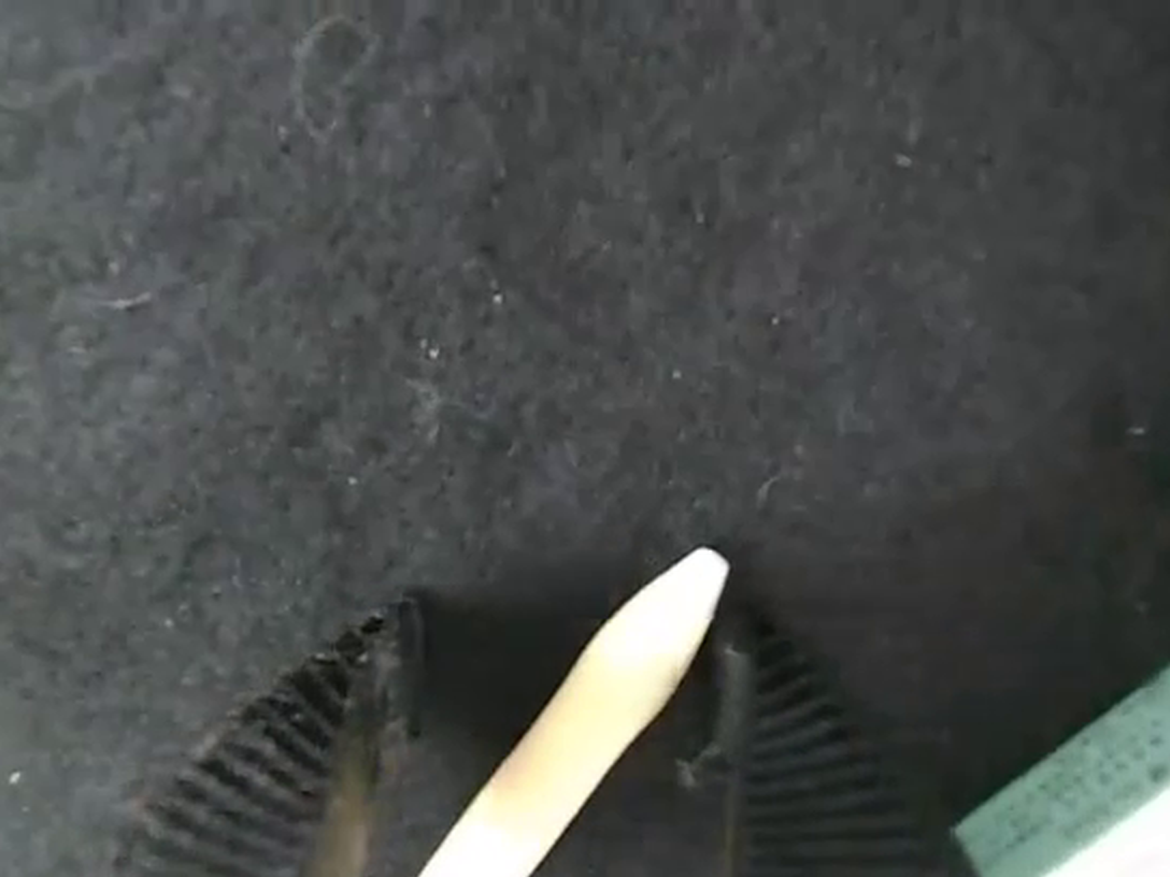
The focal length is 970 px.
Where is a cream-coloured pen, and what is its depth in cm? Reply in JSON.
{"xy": [626, 671], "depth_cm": 11.9}
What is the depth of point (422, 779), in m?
0.135
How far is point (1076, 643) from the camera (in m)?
0.121
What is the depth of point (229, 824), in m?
0.093
